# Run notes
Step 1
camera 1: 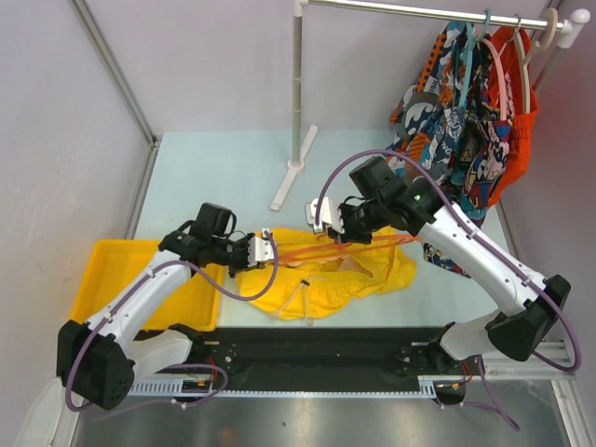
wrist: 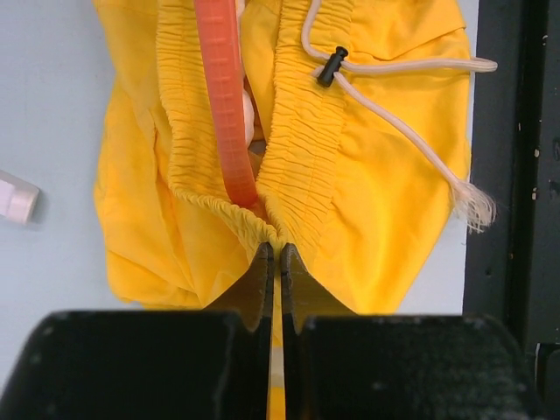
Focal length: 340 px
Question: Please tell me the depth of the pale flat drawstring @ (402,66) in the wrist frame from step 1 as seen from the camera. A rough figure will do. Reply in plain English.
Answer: I'd estimate 20 centimetres.

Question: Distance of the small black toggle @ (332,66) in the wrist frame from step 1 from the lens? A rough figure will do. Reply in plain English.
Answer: 20 centimetres from the camera.

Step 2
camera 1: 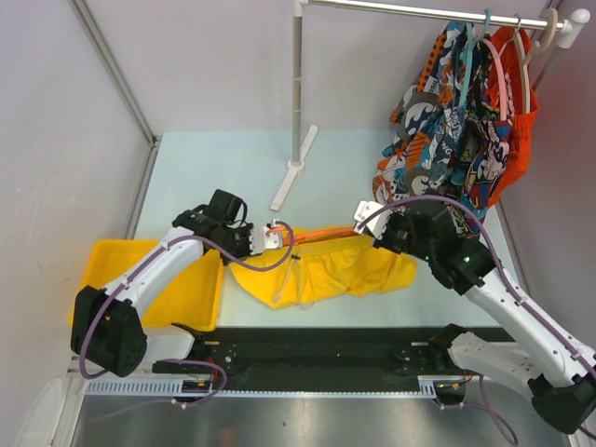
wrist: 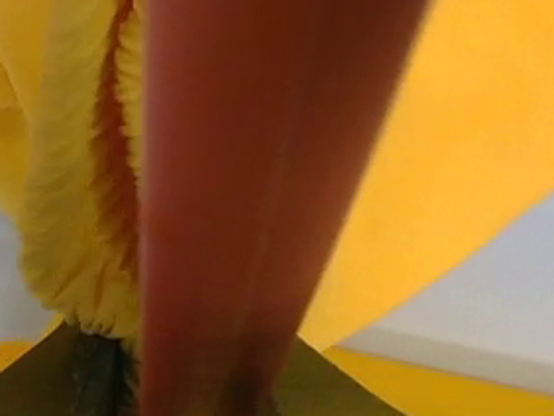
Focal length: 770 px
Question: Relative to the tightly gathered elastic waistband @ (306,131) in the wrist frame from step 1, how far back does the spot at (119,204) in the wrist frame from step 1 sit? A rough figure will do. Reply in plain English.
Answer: Around 5 centimetres, I think.

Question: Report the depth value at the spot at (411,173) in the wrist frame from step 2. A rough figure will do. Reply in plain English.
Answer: Around 21 centimetres.

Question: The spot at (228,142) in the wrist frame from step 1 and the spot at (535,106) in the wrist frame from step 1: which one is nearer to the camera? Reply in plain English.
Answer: It's the spot at (228,142) in the wrist frame from step 1.

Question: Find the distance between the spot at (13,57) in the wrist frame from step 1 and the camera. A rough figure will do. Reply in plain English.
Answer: The spot at (13,57) in the wrist frame from step 1 sits about 31 centimetres away.

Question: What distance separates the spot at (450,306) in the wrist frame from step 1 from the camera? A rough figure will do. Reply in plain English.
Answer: Somewhere near 25 centimetres.

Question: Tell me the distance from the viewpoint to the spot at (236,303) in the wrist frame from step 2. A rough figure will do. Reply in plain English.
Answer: I'd estimate 7 centimetres.

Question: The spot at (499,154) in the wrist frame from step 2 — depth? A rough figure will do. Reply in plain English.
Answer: Its depth is about 21 centimetres.

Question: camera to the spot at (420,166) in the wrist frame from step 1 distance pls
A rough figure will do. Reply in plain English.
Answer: About 22 centimetres.

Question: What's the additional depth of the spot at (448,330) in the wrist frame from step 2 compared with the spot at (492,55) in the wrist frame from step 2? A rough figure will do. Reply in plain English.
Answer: 6 centimetres farther.

